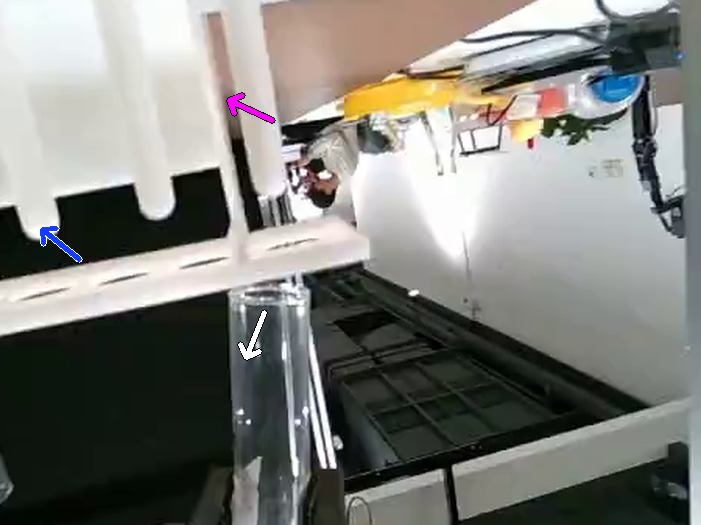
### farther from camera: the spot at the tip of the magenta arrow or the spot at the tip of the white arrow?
the spot at the tip of the magenta arrow

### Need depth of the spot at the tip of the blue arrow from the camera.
5.6 inches

